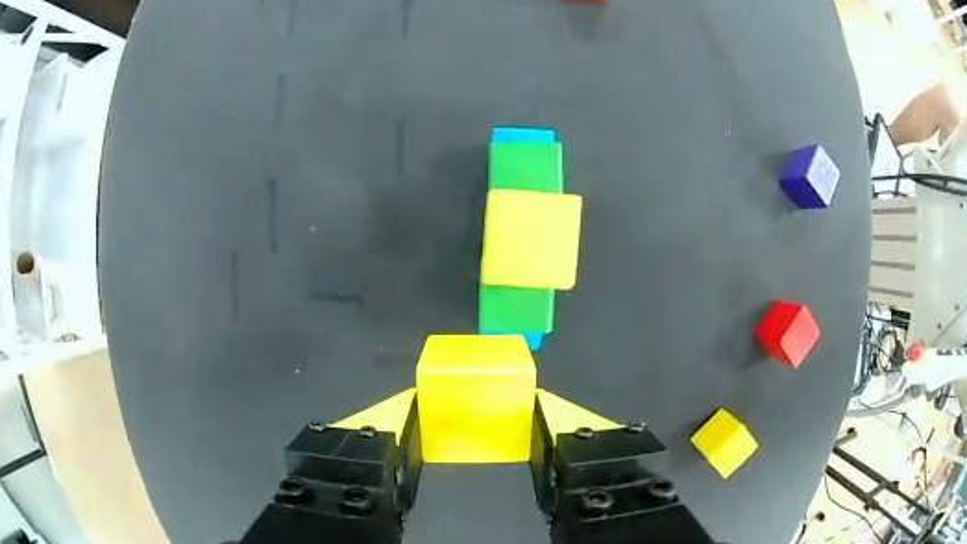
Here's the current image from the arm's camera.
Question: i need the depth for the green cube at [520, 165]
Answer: ~0.154 meters.

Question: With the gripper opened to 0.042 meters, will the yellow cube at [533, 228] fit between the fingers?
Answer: Yes.

